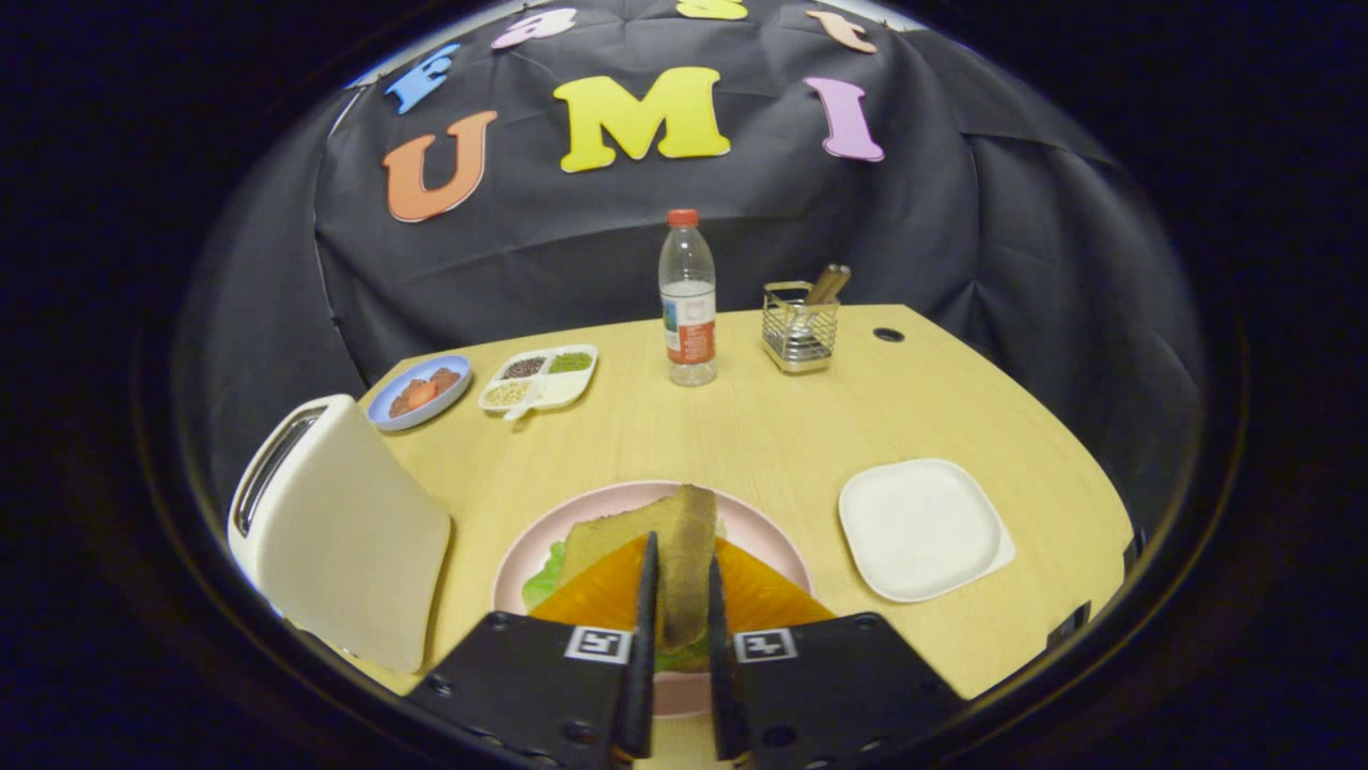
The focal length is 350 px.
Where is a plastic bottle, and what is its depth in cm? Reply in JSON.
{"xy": [686, 255], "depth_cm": 33.3}
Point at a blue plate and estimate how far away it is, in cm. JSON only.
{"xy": [453, 362], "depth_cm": 50.3}
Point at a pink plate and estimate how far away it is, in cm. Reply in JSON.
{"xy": [558, 520], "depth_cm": 22.8}
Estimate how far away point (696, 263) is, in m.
0.339
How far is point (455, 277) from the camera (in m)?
0.608
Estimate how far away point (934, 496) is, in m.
0.231
